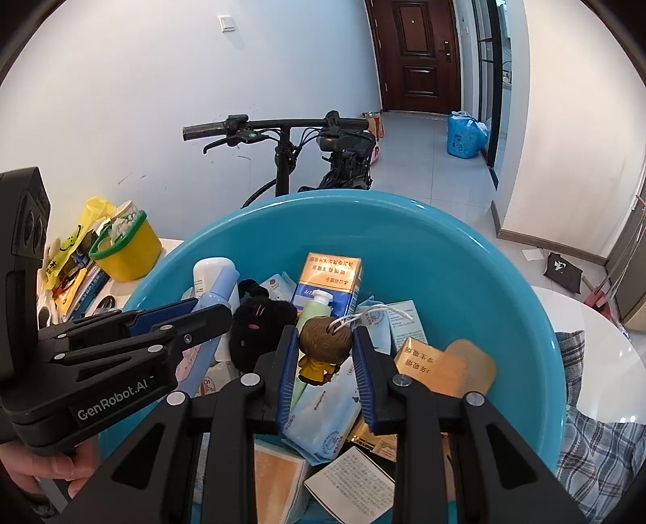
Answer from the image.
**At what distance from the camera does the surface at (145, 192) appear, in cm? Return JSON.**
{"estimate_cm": 62.0}

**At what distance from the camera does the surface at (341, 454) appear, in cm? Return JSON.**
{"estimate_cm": 12.9}

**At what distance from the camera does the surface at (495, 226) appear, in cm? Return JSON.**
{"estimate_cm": 126.0}

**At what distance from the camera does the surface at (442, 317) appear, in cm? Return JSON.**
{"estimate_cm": 18.4}

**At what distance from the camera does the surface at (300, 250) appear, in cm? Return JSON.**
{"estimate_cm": 24.9}

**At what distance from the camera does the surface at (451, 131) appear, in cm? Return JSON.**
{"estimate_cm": 181.9}

